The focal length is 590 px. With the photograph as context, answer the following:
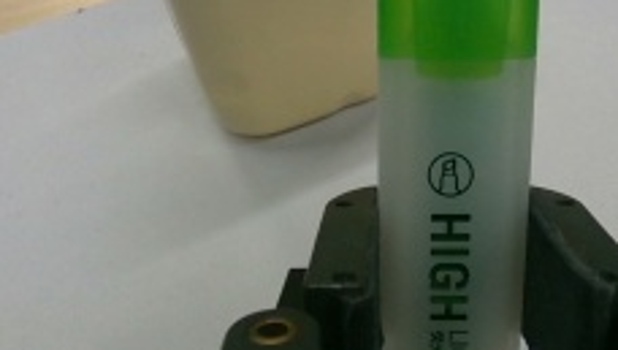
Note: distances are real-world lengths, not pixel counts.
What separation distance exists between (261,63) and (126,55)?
0.11 metres

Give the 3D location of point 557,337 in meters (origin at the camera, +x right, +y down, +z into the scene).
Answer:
(0.033, 0.022, 0.074)

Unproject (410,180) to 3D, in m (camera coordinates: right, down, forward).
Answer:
(0.014, 0.001, 0.077)

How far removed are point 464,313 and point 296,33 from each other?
0.511 ft

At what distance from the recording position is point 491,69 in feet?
0.23

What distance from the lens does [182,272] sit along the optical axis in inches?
8.82

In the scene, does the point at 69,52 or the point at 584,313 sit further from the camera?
the point at 69,52

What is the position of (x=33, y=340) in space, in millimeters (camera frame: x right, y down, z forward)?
(-93, 57, 215)

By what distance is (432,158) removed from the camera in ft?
0.25

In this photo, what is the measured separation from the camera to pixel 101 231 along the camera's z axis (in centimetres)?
24.1

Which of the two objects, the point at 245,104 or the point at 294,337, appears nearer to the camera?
the point at 294,337

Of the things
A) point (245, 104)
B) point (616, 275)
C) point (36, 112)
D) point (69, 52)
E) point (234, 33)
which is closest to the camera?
point (616, 275)

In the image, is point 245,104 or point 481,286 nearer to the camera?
point 481,286

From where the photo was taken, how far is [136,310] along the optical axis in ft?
0.71

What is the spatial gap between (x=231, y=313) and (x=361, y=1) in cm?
12.1

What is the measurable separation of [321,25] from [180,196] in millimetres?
89

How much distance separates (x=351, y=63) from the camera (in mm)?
236

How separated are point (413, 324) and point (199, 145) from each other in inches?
7.63

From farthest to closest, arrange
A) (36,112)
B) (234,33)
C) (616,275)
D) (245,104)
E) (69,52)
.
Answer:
(69,52)
(36,112)
(245,104)
(234,33)
(616,275)

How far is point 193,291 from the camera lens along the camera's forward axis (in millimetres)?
218

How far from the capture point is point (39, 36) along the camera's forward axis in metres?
0.32

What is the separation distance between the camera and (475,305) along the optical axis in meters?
0.08
